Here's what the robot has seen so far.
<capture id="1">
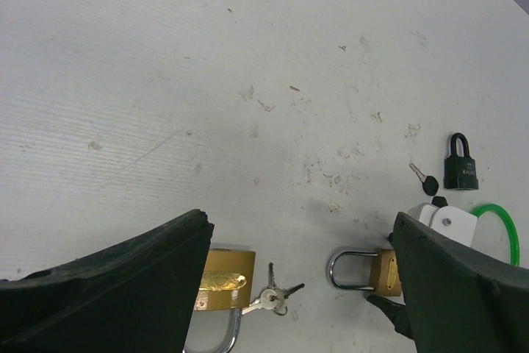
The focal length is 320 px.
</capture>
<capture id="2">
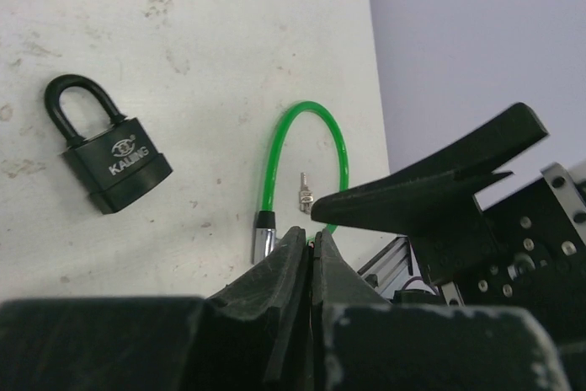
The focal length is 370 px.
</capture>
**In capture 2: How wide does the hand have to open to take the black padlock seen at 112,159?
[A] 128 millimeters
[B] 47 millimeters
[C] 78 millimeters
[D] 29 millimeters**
B

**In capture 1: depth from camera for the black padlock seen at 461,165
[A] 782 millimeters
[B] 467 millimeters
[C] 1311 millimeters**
B

